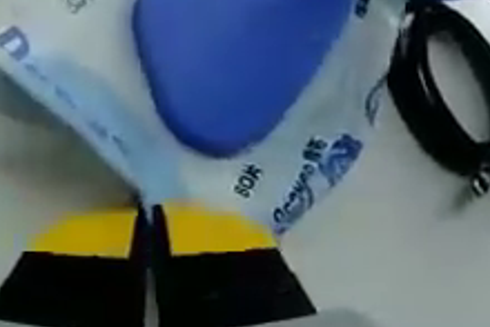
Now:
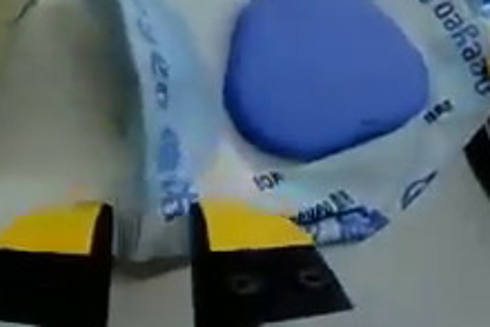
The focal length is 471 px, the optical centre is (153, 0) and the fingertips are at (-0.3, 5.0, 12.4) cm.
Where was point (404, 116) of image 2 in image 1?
[324, 46]
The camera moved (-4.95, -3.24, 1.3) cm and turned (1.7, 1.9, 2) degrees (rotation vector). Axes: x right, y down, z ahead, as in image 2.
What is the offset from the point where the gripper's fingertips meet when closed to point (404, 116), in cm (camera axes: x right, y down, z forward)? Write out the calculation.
Match in image 1: (324, 46)
Lens distortion: too large to triangulate
Estimated depth ≈ 17.2 cm
Right of the camera ≈ 10.5 cm
Down from the camera ≈ 4.9 cm
Offset = (right, down, depth) - fingertips = (10.5, 4.9, 17.2) - (-0.3, 5.0, 12.4) = (10.8, -0.1, 4.8) cm
Between the fingers? no
